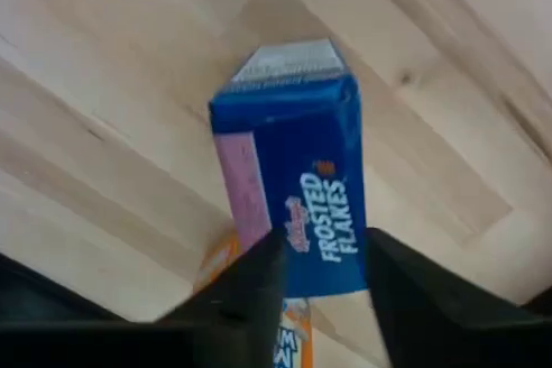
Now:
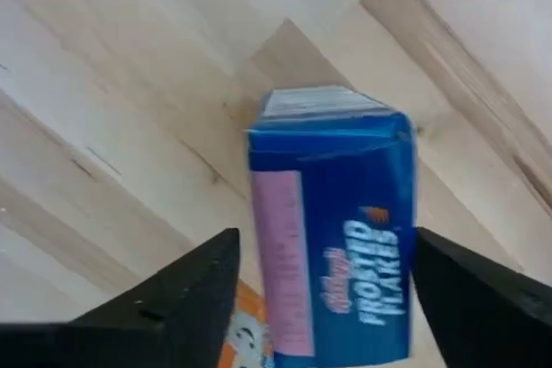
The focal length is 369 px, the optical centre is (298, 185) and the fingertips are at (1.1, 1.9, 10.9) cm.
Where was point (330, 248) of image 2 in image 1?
[290, 198]
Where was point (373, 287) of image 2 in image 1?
[328, 230]
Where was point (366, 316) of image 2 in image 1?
[324, 255]
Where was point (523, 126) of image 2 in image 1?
[514, 68]
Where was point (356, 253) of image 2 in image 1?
[310, 201]
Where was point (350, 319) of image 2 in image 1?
[311, 257]
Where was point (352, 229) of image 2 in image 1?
[304, 180]
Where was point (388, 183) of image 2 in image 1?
[335, 139]
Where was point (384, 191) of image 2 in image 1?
[331, 146]
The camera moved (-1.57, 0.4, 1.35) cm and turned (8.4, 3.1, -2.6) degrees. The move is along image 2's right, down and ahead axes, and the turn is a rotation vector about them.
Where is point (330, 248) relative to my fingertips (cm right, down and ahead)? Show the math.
In image 1: (290, 198)
Lens distortion: small
With the camera's turn undone = (290, 198) rotated by (-8.4, -3.1, 2.6) degrees = (268, 252)
Disparity in x = 268 - 330 = -62 px
Pixels from centre = 268 - 298 = -30 px
Depth = (focal length * move right - pixels from centre * move ahead) / disparity = (369 * (-1.57) - (-30) * 1.35) / (-62) = (-579.33 - (-40.5)) / (-62) = -538.83 / (-62) = 8.7 cm
Right of the camera = (x - centre x) * depth / focal length = (330 - 298) * 8.7 / 369 = 0.8 cm
Down from the camera = (y - centre y) * depth / focal length = (248 - 185) * 8.7 / 369 = 1.5 cm
From the fingertips = (right, down, depth) - fingertips = (0.8, 1.5, 8.7) - (1.1, 1.9, 10.9) = (-0.3, -0.4, -2.2) cm
Is that point where the fingertips would close? maybe
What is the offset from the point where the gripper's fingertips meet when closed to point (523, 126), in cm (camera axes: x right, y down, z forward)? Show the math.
In image 1: (514, 68)
Lens distortion: small
With the camera's turn undone = (514, 68) rotated by (-8.4, -3.1, 2.6) degrees = (485, 137)
Disparity in x = 485 - 523 = -38 px
Pixels from centre = 485 - 298 = 187 px
Depth = (focal length * move right - pixels from centre * move ahead) / disparity = (369 * (-1.57) - 187 * 1.35) / (-38) = (-579.33 - 252.45) / (-38) = -831.78 / (-38) = 21.9 cm
Right of the camera = (x - centre x) * depth / focal length = (523 - 298) * 21.9 / 369 = 13.4 cm
Down from the camera = (y - centre y) * depth / focal length = (126 - 185) * 21.9 / 369 = -3.5 cm
From the fingertips = (right, down, depth) - fingertips = (13.4, -3.5, 21.9) - (1.1, 1.9, 10.9) = (12.3, -5.4, 11.0) cm
Is that point where the fingertips would close? no
